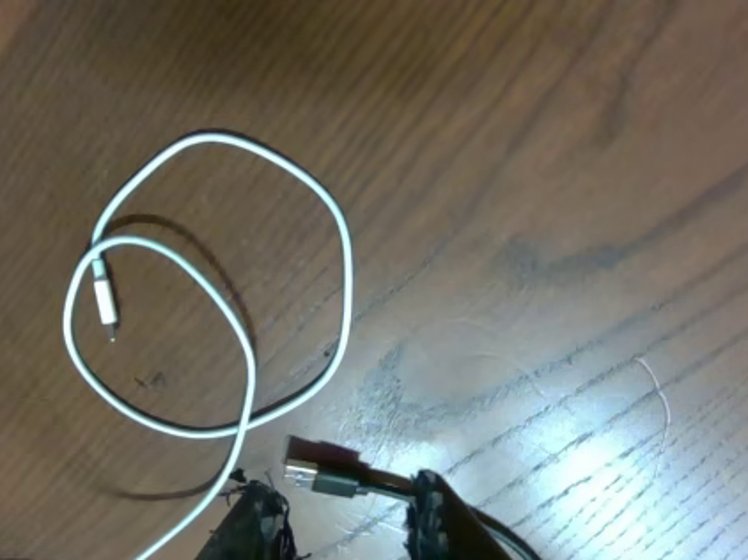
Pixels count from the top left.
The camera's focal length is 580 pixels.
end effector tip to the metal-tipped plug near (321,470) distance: 5.6 inches
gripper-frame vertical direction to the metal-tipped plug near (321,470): down
